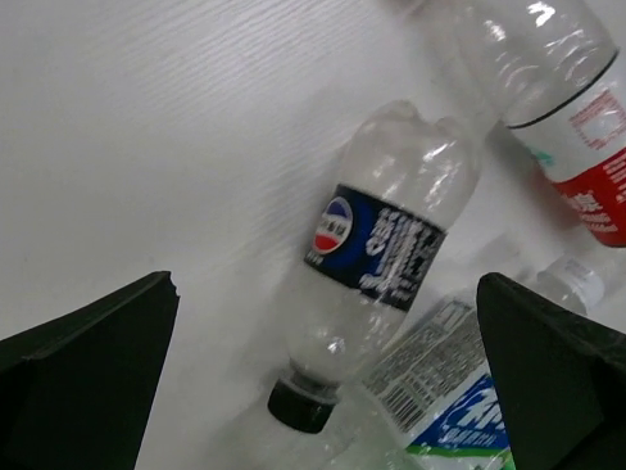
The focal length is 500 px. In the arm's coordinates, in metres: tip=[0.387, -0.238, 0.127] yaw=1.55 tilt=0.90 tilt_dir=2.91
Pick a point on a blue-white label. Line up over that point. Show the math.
Blue-white label: at (373, 247)
Spot straight below the gripper: (277, 256)
Error right in the picture ~ 0.033 m
Error up in the picture ~ 0.007 m
Picture right, in the arm's axes = (cos(yaw), sin(yaw)) = (cos(1.55), sin(1.55)) = (0.021, 1.000)
Picture up, in the arm's axes = (-sin(yaw), cos(yaw)) = (-1.000, 0.021)
Move = error right * picture right + error up * picture up = 0.033 * (0.021, 1.000) + 0.007 * (-1.000, 0.021) = (-0.006, 0.033) m
New position = tip + move = (0.387, -0.238) + (-0.006, 0.033) = (0.381, -0.205) m
Length of the move = sqrt((-0.006)**2 + 0.033**2) = 0.034 m
Lined up to begin with (within 0.02 m)? 0.034 >= 0.02, so no
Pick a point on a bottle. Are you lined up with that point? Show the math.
Bottle: at (553, 73)
Spot straight below the gripper: (277, 256)
Error right in the picture ~ 0.123 m
Error up in the picture ~ 0.087 m
Picture right, in the arm's axes = (cos(yaw), sin(yaw)) = (cos(1.55), sin(1.55)) = (0.021, 1.000)
Picture up, in the arm's axes = (-sin(yaw), cos(yaw)) = (-1.000, 0.021)
Move = error right * picture right + error up * picture up = 0.123 * (0.021, 1.000) + 0.087 * (-1.000, 0.021) = (-0.084, 0.125) m
New position = tip + move = (0.387, -0.238) + (-0.084, 0.125) = (0.303, -0.113) m
Length of the move = sqrt((-0.084)**2 + 0.125**2) = 0.151 m
Lined up (within 0.02 m)? 0.151 >= 0.02, so no
